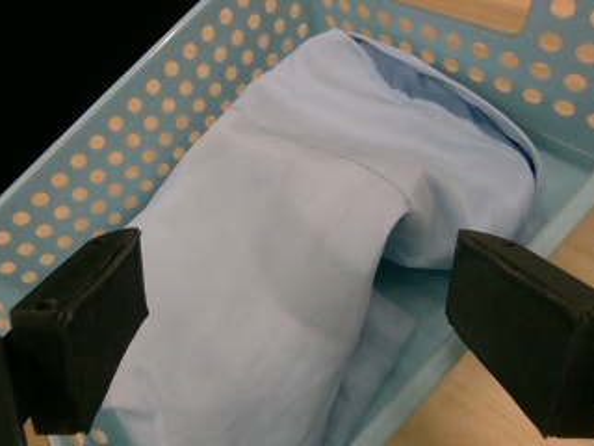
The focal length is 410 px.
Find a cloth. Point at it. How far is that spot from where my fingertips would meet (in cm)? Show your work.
Where the fingertips would meet: pixel (289, 246), depth ≈ 11.2 cm
Cloth: pixel (283, 231), depth ≈ 14.6 cm
Ahead = object depth - fingertip depth = 14.6 - 11.2 = 3.4 cm
Right of the fingertips ≈ 0.0 cm
Down from the fingertips ≈ -0.3 cm
Total distance = √(ahead² + right² + down²) = √(3.4² + 0.0² + (-0.3)²) = 3.4 cm
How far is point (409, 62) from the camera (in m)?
0.218
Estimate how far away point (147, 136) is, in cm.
24.7
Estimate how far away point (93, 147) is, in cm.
22.9
